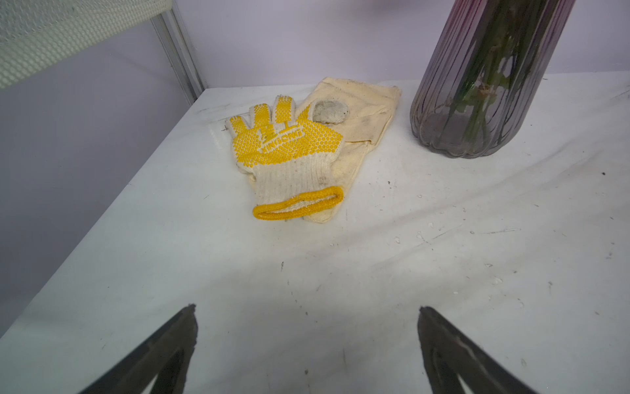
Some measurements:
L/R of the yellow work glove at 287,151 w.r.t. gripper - left
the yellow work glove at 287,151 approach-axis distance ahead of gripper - 0.160 m
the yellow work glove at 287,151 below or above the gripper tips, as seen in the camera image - above
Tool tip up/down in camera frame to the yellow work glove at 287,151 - up
